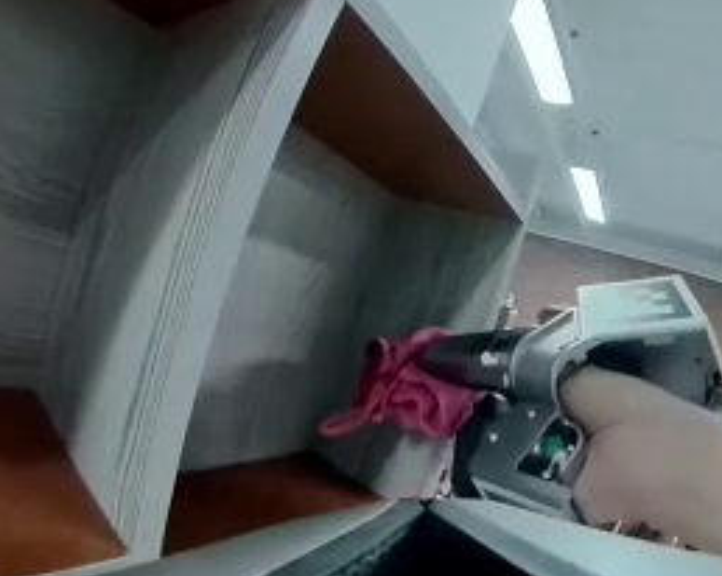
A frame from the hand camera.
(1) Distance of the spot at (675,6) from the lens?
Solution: 58.0 inches
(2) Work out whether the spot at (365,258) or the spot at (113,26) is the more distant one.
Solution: the spot at (365,258)
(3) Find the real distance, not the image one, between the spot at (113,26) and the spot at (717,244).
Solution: 206.4 inches
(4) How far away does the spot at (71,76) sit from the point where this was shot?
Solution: 7.2 inches
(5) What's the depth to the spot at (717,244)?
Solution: 141.3 inches
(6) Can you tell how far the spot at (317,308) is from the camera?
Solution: 14.5 inches
